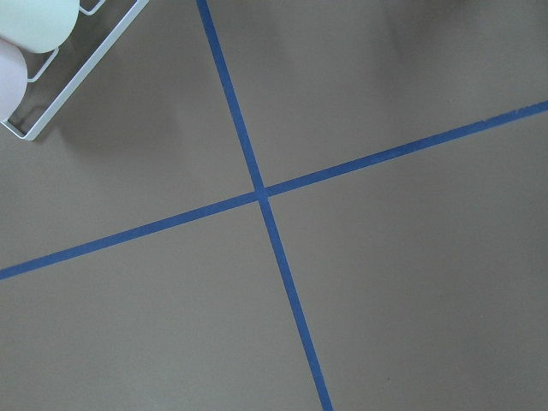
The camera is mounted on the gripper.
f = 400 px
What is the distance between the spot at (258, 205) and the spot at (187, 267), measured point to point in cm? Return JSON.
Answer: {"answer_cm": 9.5}
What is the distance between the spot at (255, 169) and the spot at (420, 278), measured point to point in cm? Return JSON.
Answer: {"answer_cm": 19.9}
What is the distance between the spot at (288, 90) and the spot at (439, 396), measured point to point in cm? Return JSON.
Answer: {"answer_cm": 34.6}
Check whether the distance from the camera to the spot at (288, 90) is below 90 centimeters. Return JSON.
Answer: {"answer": true}
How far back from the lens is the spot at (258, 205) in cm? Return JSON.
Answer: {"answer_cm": 39.9}
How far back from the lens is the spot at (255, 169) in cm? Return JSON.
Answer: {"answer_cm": 39.8}
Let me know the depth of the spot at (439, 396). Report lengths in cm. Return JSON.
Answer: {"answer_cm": 40.4}
